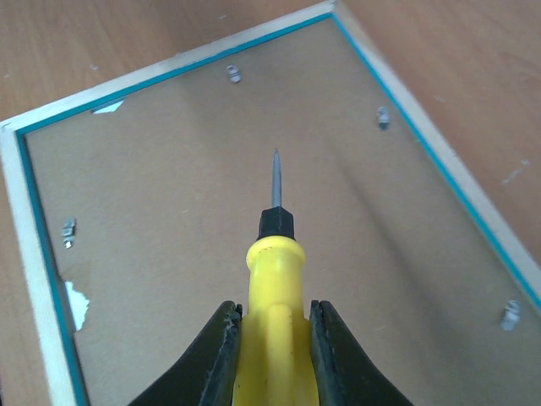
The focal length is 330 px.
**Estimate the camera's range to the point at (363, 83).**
0.310 meters

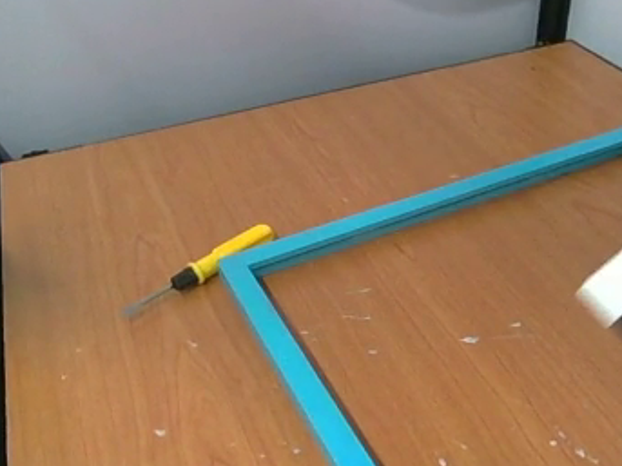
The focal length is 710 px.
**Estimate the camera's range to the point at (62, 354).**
0.526 meters

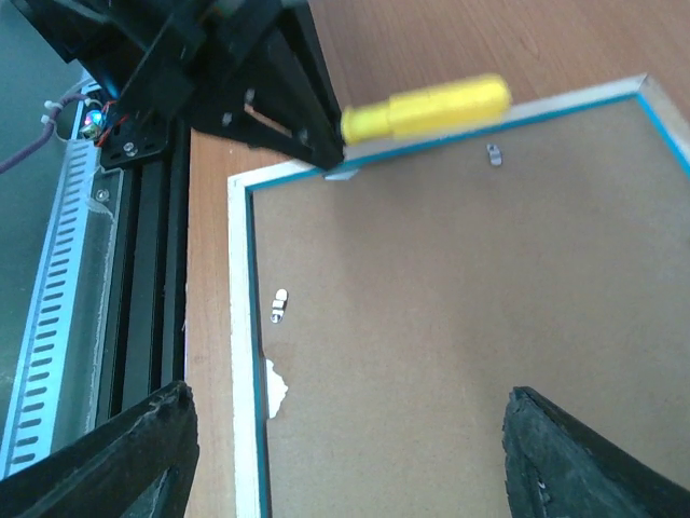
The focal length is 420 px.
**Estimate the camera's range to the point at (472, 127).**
0.336 meters

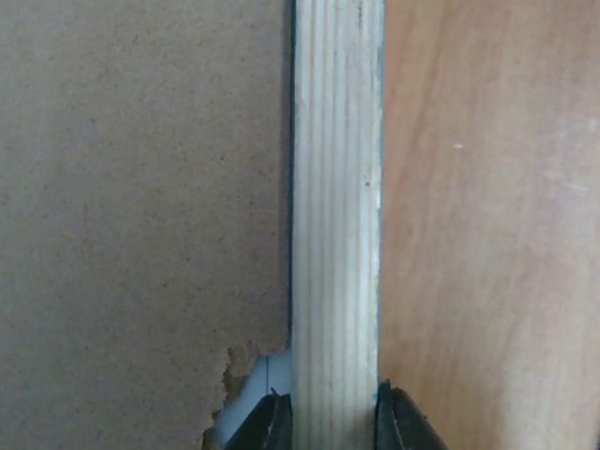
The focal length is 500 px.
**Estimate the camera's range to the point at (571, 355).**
0.096 meters

